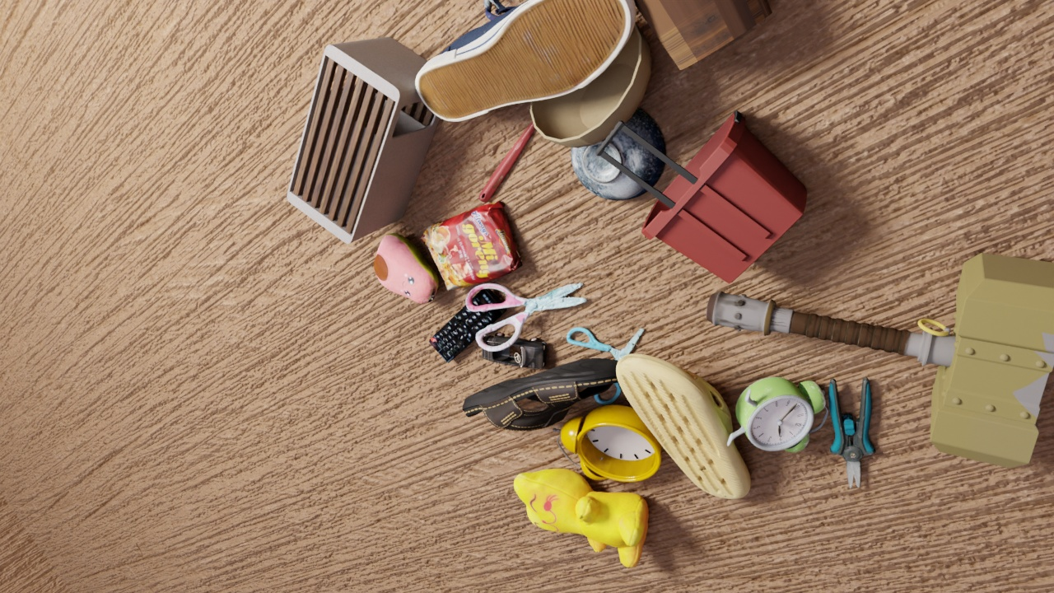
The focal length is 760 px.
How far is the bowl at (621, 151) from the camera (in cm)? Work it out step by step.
Edges: (582, 184), (664, 136)
Physical size parallel to the image plane ≈ 10.9 cm
Apparent size = √((664 - 582)² + (184 - 136)²) = 95 px
Depth = focal length · physical size / apparent size = 760 · 10.9 / 95 = 87.2 cm
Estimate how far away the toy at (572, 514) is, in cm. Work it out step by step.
Edges: (515, 477), (646, 537)
Physical size parallel to the image plane ≈ 20.3 cm
Apparent size = √((646 - 515)² + (537 - 477)²) = 144 px
Depth = focal length · physical size / apparent size = 760 · 20.3 / 144 = 107.1 cm
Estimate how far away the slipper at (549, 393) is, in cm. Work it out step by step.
Edges: (465, 414), (615, 372)
Physical size parallel to the image plane ≈ 20.9 cm
Apparent size = √((615 - 465)² + (414 - 372)²) = 156 px
Depth = focal length · physical size / apparent size = 760 · 20.9 / 156 = 101.8 cm
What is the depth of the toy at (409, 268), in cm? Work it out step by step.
Edges: (375, 253), (438, 285)
Physical size parallel to the image plane ≈ 10.1 cm
Apparent size = √((438 - 375)² + (285 - 253)²) = 71 px
Depth = focal length · physical size / apparent size = 760 · 10.1 / 71 = 108.1 cm
